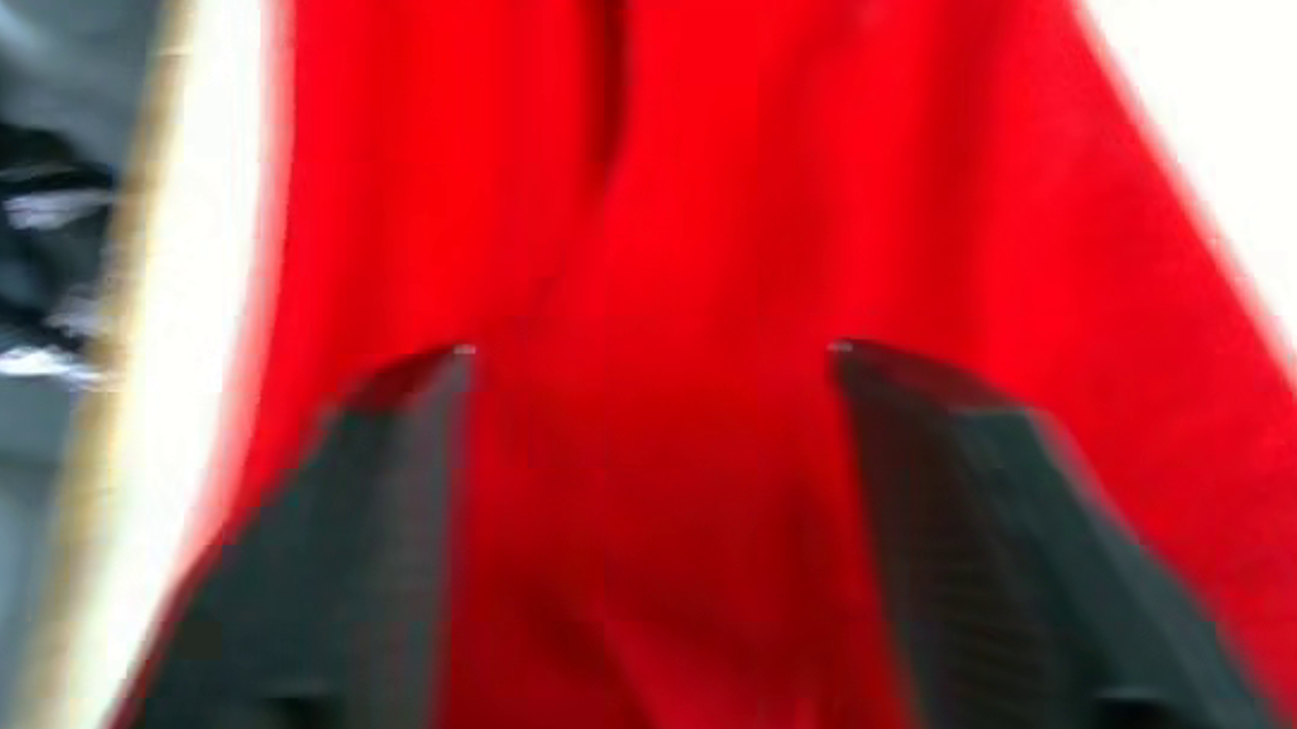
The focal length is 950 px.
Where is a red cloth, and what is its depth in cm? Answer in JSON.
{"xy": [703, 75], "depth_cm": 15.1}
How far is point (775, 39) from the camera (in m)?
0.154
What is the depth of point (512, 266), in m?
0.135
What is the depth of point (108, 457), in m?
0.128
